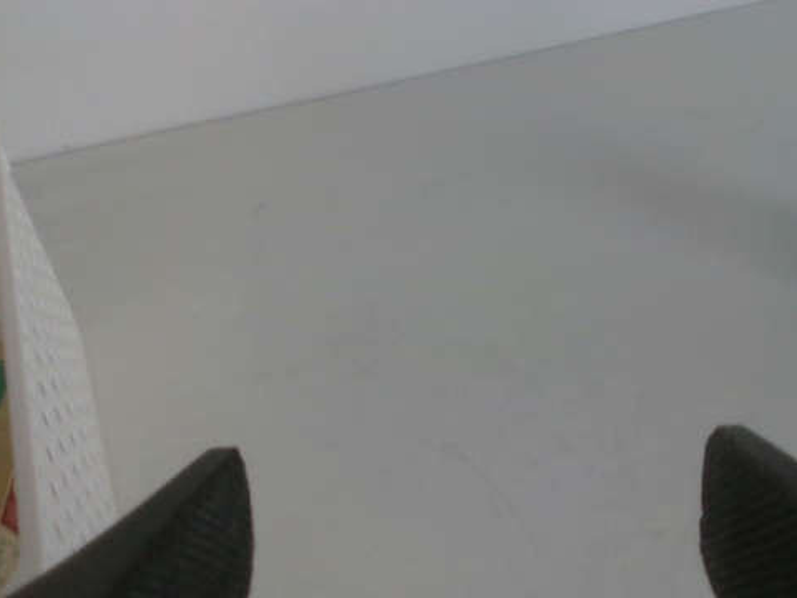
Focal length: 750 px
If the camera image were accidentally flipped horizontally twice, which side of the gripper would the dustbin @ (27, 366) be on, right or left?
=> left
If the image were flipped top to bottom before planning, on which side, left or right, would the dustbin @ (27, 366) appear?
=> left
